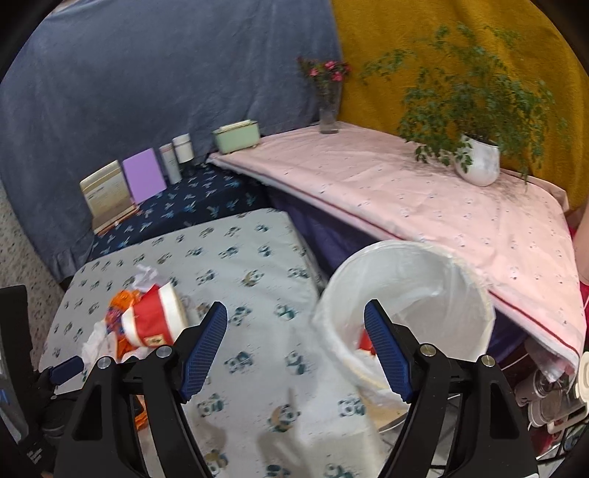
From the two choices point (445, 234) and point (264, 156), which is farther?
point (264, 156)

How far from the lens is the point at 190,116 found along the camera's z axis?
0.84 meters

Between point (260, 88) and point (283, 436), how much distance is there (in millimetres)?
1239

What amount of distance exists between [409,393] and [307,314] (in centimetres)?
25.1

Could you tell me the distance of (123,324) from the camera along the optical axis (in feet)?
0.72

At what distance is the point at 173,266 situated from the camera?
42.1 centimetres

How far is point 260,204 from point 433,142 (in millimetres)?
675

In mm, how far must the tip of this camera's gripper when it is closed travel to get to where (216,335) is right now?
49

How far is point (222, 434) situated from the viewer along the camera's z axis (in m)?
0.18

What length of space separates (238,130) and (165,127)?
0.35 meters

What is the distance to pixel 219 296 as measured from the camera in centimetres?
34.8

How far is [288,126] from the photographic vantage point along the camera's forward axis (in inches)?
44.62

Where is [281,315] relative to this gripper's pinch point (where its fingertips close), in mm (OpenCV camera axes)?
(-22, 58, 179)

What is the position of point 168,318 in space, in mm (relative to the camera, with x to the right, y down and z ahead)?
(-159, 88, 243)

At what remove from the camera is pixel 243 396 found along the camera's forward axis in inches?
8.72

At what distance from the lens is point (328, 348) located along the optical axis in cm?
25.3

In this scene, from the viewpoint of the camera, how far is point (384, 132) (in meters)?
0.99

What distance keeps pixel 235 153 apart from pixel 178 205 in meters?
0.34

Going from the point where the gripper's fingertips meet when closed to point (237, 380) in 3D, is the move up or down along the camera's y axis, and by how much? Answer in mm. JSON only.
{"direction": "down", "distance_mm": 126}

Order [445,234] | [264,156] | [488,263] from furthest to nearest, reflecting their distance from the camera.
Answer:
[264,156] > [445,234] > [488,263]

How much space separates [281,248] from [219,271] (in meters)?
0.12

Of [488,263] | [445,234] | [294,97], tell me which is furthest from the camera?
[294,97]

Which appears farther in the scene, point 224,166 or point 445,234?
point 224,166

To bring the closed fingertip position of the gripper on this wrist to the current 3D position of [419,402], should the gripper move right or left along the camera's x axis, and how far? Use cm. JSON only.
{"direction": "right", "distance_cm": 3.6}

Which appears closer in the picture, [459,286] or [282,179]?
[459,286]

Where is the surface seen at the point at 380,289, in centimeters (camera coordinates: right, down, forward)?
(16.2, 8.0, 41.6)

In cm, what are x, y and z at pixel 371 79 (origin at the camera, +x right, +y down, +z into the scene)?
(35.2, -78.1, 80.6)
